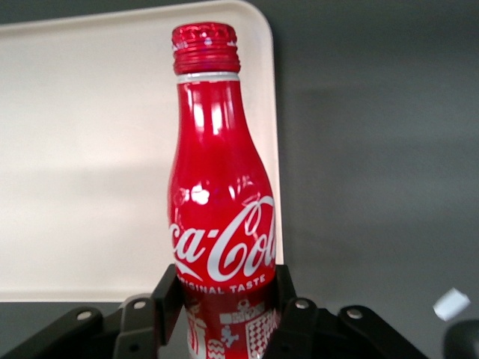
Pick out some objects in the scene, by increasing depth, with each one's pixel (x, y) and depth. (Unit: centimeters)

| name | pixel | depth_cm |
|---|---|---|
| white plastic tray | [89, 119] | 27.2 |
| small white block | [453, 301] | 27.3 |

